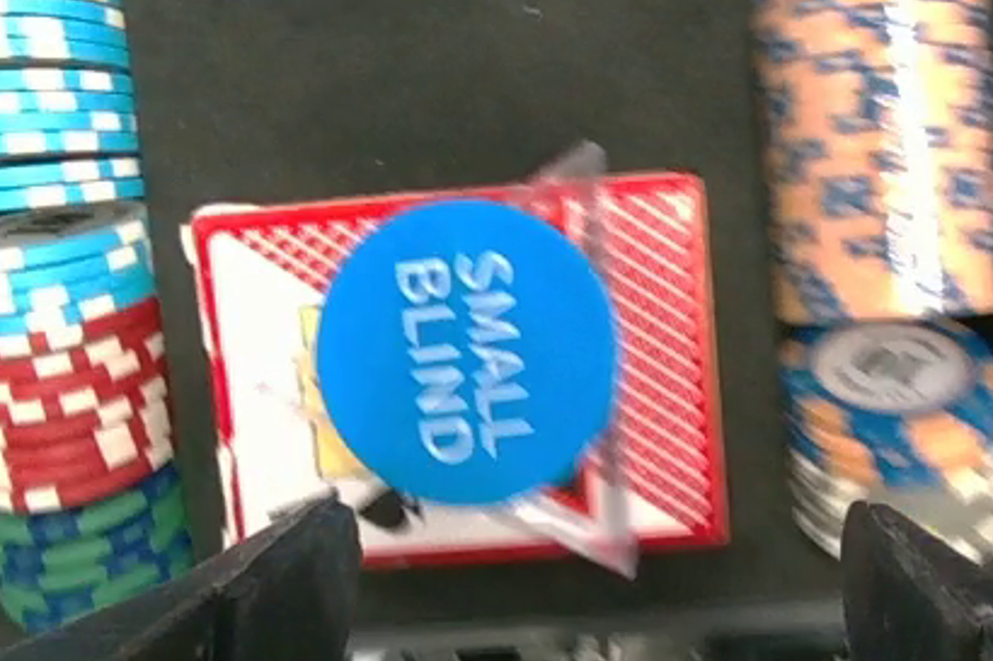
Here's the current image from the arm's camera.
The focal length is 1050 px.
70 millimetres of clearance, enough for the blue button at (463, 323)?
Yes.
